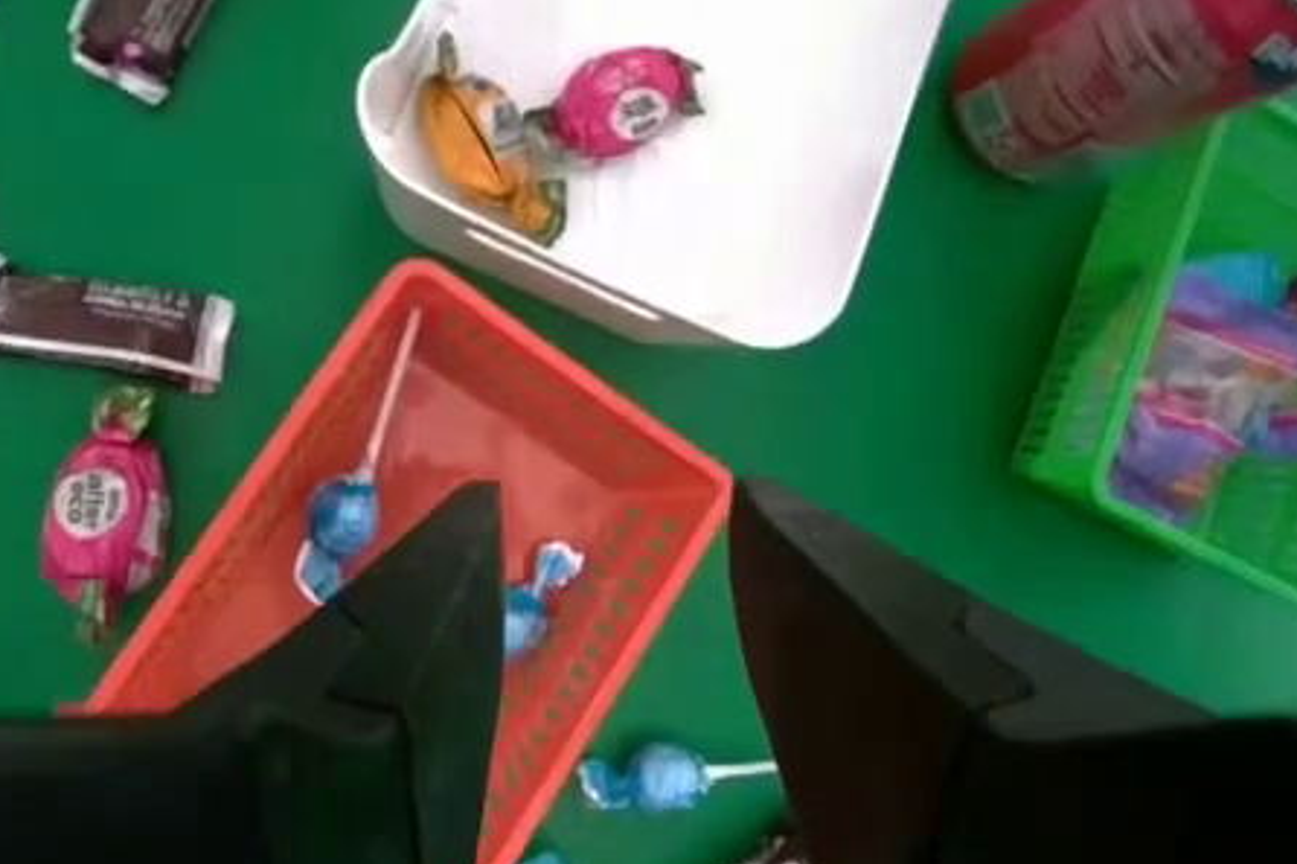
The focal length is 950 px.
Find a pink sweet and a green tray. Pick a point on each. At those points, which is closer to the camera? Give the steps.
Pink sweet: pixel (106, 510), depth: about 26.9 cm
Green tray: pixel (1263, 181), depth: about 33.3 cm
Compare the depths: 26.9 < 33.3
Closer to the camera: pink sweet
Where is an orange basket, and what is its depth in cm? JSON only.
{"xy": [513, 420], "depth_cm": 30.6}
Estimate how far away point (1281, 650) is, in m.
0.362
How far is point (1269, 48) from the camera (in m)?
0.246
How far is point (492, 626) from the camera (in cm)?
9.0
